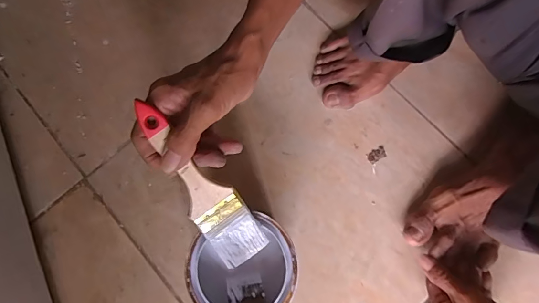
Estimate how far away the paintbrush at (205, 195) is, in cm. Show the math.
Opposite edges: (135, 98), (251, 258)
Actual size across the line of sight ≈ 17.5 cm
Size in pixels = sqrt((251 - 135)^2 + (258 - 98)^2) = 198 px
Focal length ≈ 360 px
Distance from the camera = focal length * actual size / size in pixels = 360 * 17.5 / 198 = 31.8 cm
